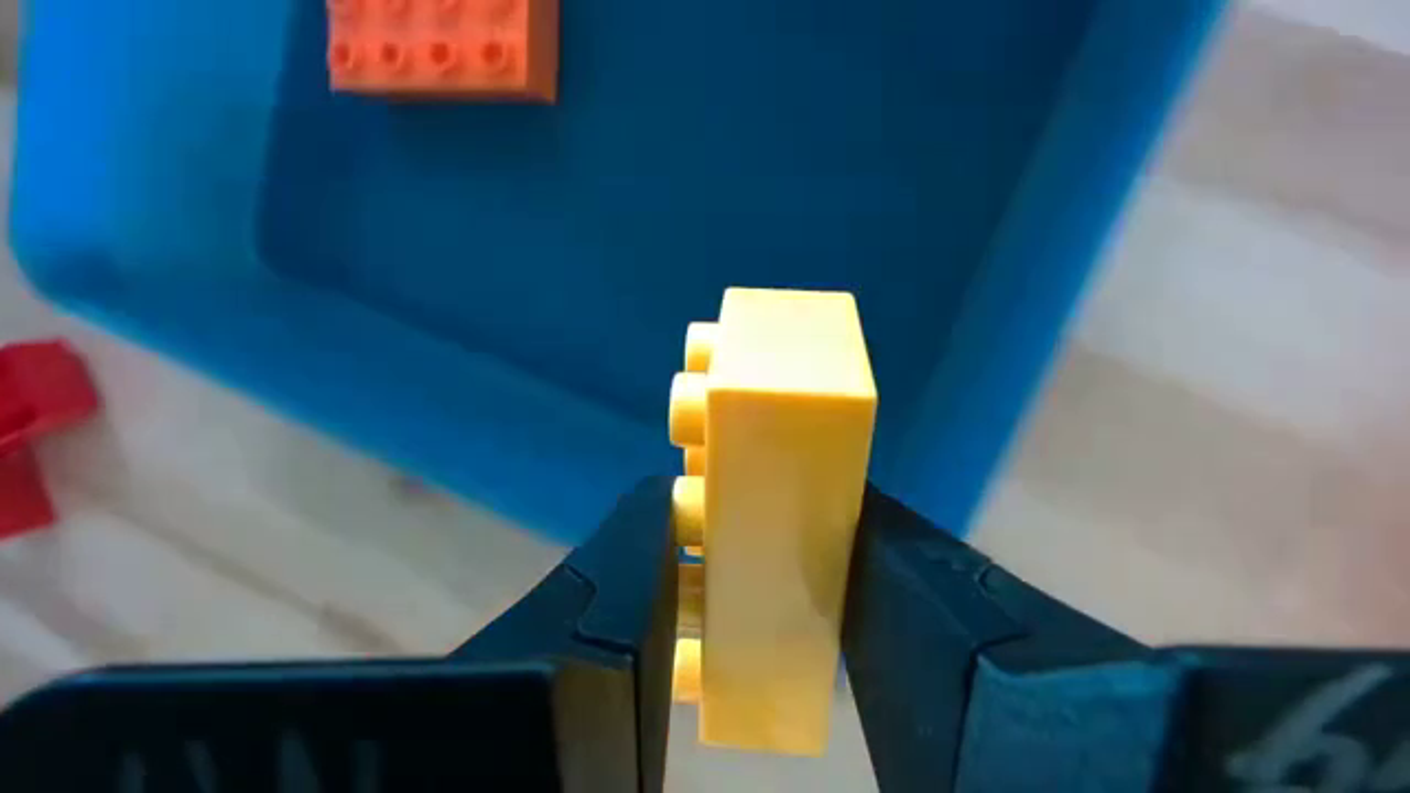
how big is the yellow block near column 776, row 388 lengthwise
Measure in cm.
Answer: 6.8 cm
